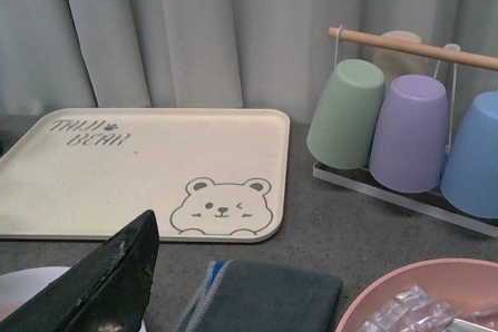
Measured in the wrist cam image, the pink bowl at 474,284's vertical distance from the end effector's aim line is 20 cm down.
In the gripper's forward direction, the gap from the tips to the pink bowl at 474,284 measures 15 cm.
I need to move sideways to line up with the pink bowl at 474,284, and the move is 12 cm right.
